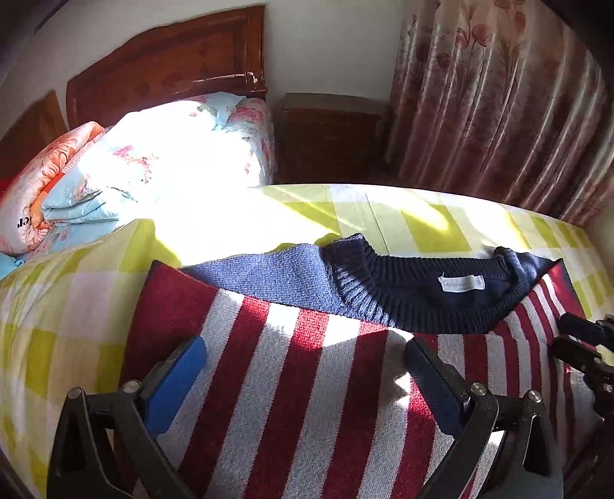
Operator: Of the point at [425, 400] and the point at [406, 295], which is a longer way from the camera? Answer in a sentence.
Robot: The point at [406, 295] is the more distant one.
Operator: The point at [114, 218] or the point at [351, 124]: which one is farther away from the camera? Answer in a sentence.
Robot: The point at [351, 124] is the farther one.
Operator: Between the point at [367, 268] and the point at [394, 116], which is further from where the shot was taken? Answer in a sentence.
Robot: The point at [394, 116] is the more distant one.
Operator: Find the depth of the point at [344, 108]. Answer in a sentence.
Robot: The camera is 94.5 centimetres from the point at [344, 108].
